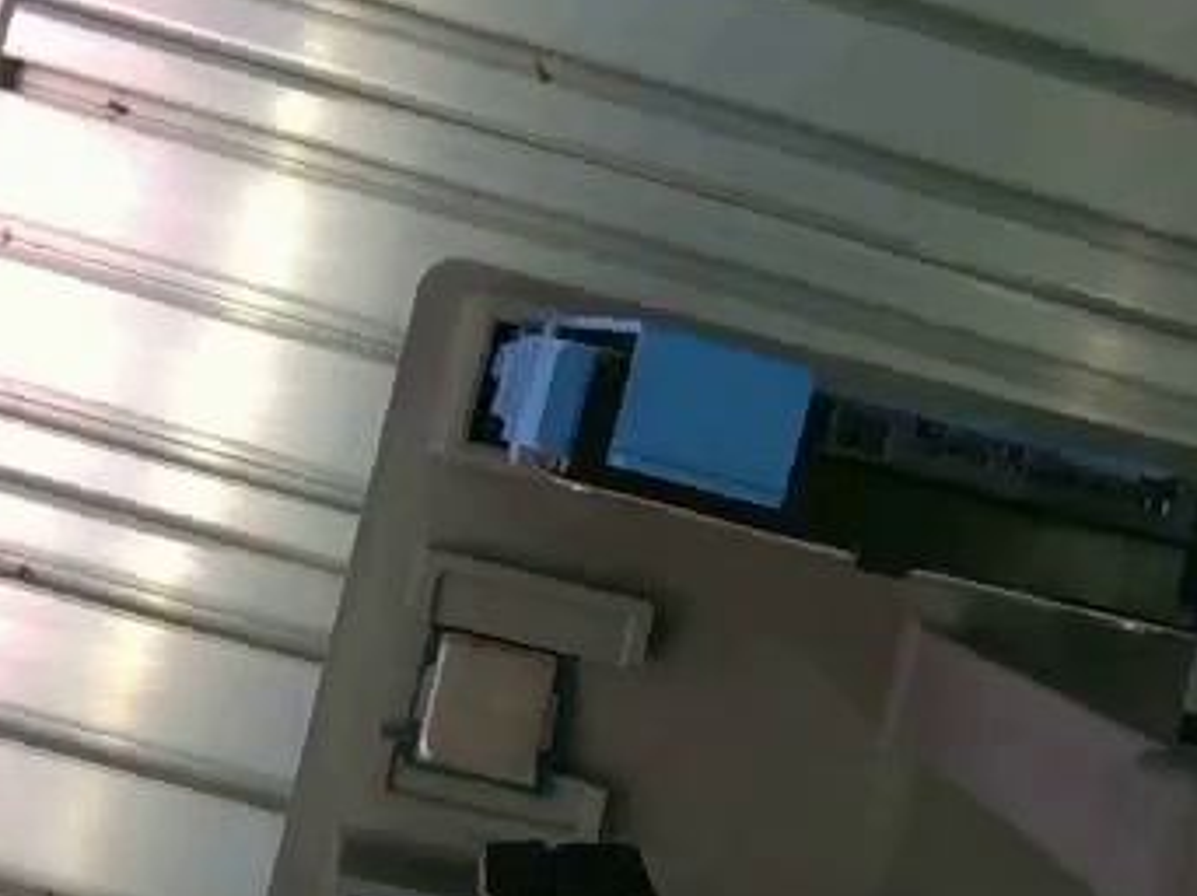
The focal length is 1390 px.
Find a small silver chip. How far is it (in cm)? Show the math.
Position in the image: (491, 694)
Endpoints: (421, 694), (551, 723)
Apparent span = √((551 − 421)² + (723 − 694)²) = 133 px
Actual span ≈ 3.3 cm
Distance from the camera = focal length × actual span ÷ apparent span = 1390 × 3.3 ÷ 133 = 34.5 cm
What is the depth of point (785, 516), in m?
0.202
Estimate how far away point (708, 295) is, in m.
0.358
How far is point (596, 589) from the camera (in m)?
0.347
